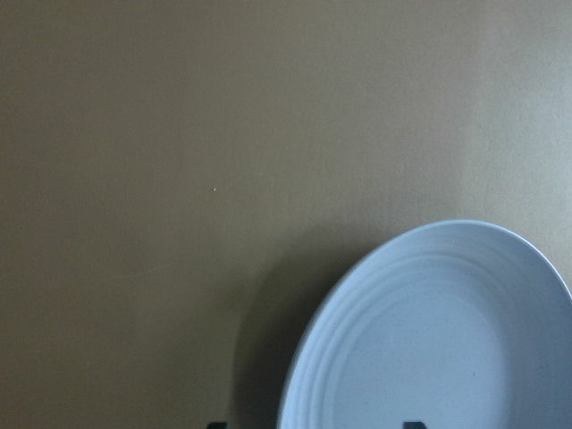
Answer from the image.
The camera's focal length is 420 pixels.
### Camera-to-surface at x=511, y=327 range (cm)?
28.2 cm

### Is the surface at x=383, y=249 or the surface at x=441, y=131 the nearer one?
the surface at x=383, y=249

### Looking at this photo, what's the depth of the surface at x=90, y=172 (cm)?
19.4 cm

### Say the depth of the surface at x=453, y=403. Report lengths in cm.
26.6 cm

